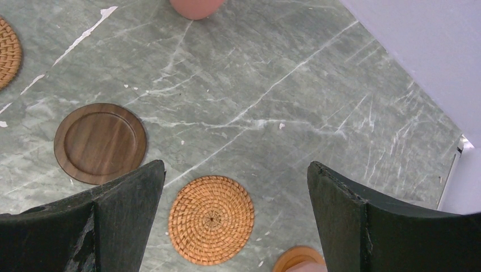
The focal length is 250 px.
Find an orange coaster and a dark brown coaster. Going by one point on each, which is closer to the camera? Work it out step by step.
Orange coaster: at (211, 217), depth: about 30.2 cm
Dark brown coaster: at (101, 138), depth: about 26.9 cm
Comparison: 26.9 < 30.2
Closer: dark brown coaster
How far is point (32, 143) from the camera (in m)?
0.25
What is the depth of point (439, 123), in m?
0.48
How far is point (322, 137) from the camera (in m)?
0.38
